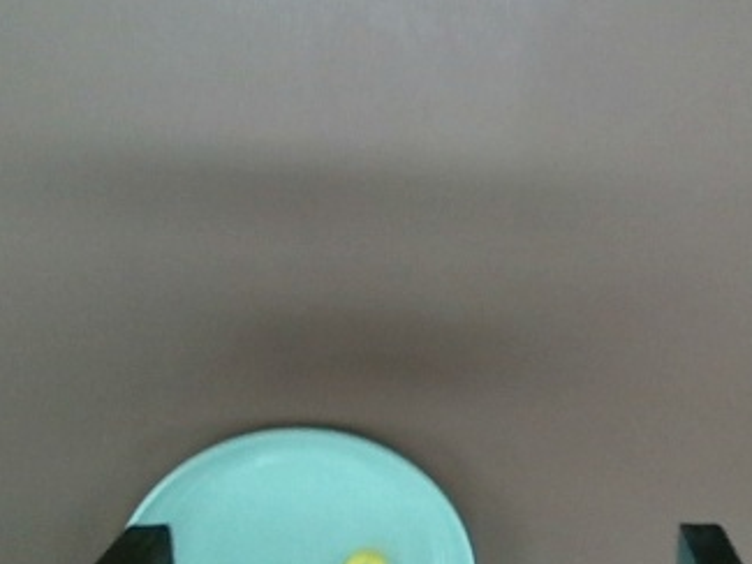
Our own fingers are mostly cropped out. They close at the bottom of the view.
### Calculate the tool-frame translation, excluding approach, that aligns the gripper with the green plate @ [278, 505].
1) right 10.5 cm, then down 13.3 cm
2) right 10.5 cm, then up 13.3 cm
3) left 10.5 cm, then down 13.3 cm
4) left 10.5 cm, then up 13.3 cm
3) left 10.5 cm, then down 13.3 cm

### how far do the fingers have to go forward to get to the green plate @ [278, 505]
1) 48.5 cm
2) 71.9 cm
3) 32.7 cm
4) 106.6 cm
3) 32.7 cm

